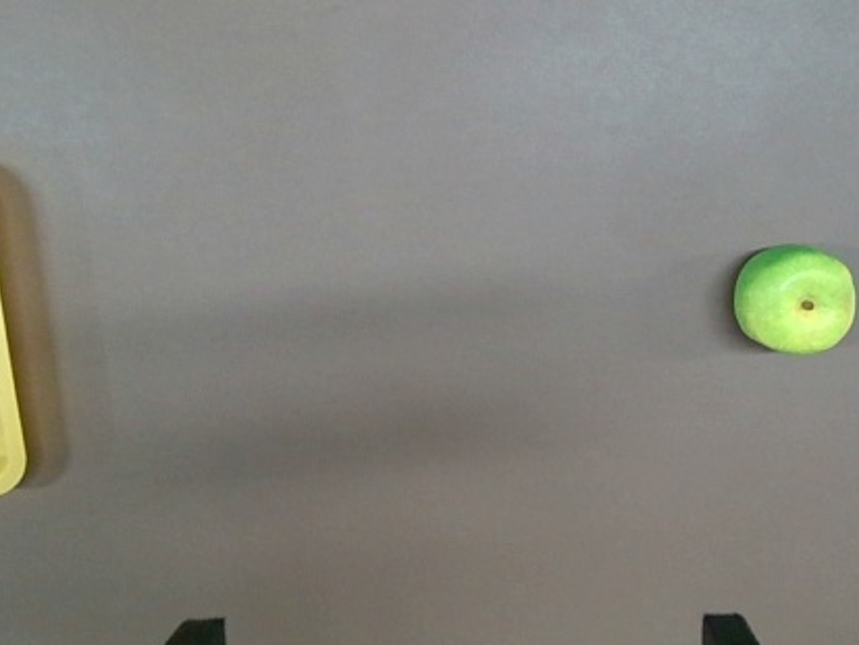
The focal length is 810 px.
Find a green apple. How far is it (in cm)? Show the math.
Pixel: (793, 292)
Edges: (735, 299), (853, 299)
Apparent size = 853 - 735 = 118 px
Actual size ~ 7.9 cm
Depth = focal length * actual size / apparent size = 810 * 7.9 / 118 = 54.2 cm
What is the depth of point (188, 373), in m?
0.646
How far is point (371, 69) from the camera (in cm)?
58.9
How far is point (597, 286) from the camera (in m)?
0.618
